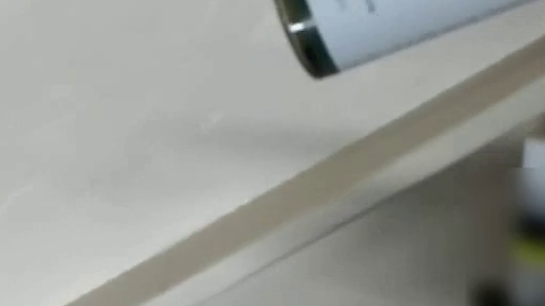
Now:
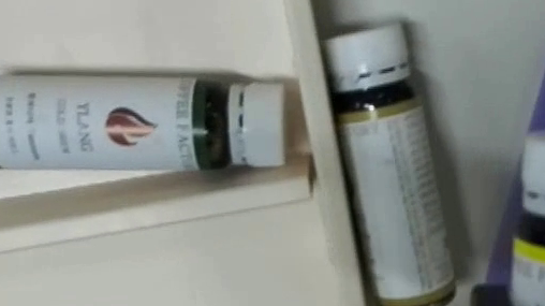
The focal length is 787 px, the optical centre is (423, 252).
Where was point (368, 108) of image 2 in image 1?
out of view
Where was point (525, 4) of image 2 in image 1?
out of view
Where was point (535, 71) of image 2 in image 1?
out of view
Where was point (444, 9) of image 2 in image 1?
out of view
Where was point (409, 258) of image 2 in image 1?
out of view
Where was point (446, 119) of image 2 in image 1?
out of view
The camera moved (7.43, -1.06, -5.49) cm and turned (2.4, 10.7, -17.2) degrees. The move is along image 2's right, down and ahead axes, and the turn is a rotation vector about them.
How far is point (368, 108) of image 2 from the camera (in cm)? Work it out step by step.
In image 1: out of view, so can't triangulate
Depth ≈ 20.2 cm
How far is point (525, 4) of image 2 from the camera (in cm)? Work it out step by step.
In image 1: out of view, so can't triangulate
Depth ≈ 22.1 cm
